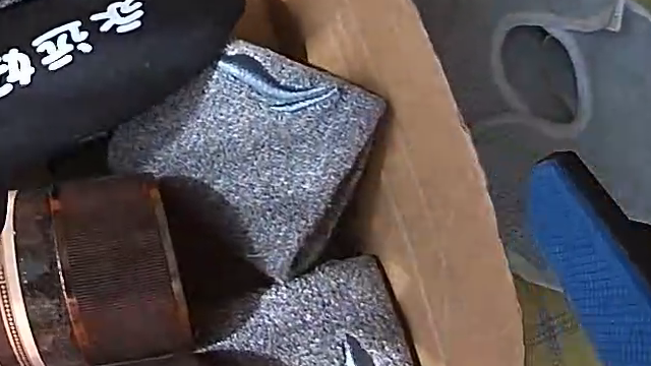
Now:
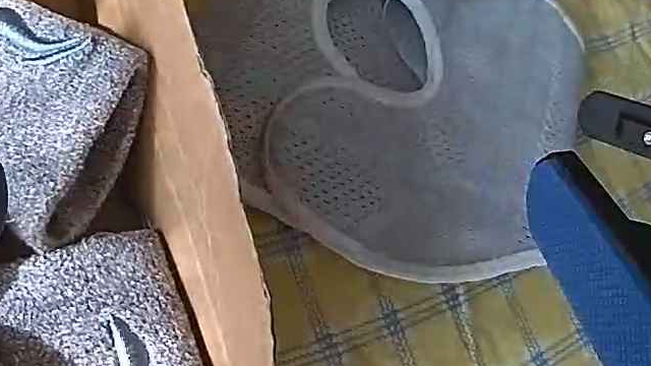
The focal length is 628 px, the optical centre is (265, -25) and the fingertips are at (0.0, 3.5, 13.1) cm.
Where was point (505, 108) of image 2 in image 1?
[642, 139]
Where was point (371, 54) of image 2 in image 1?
[534, 90]
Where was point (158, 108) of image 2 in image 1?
[391, 148]
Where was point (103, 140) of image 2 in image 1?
[345, 180]
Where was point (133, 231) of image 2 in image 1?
[356, 257]
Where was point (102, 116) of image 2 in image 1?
[350, 159]
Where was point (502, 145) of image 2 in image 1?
[641, 173]
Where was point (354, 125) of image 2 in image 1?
[528, 157]
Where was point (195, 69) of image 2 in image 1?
[452, 120]
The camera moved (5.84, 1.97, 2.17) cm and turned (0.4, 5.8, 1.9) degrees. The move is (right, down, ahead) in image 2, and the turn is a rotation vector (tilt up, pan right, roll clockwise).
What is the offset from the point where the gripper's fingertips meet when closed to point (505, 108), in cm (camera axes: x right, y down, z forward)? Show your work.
Same point in image 1: (642, 139)
Lens distortion: too large to triangulate
Depth by eye ≈ 27.5 cm
Right of the camera ≈ 11.2 cm
Down from the camera ≈ 6.2 cm
Offset = (right, down, depth) - fingertips = (11.2, 6.2, 27.5) - (0.0, 3.5, 13.1) = (11.2, 2.7, 14.4) cm
Between the fingers? no
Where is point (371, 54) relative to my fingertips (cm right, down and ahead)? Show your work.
Same point in image 1: (534, 90)
Lens distortion: too large to triangulate
Depth by eye ≈ 28.3 cm
Right of the camera = (x - centre x) * depth / focal length = (371 - 265) * 28.3 / 628 = 4.8 cm
Down from the camera = (y - centre y) * depth / focal length = (54 - (-25)) * 28.3 / 628 = 3.6 cm
Offset = (right, down, depth) - fingertips = (4.8, 3.6, 28.3) - (0.0, 3.5, 13.1) = (4.8, 0.1, 15.2) cm
Between the fingers? no
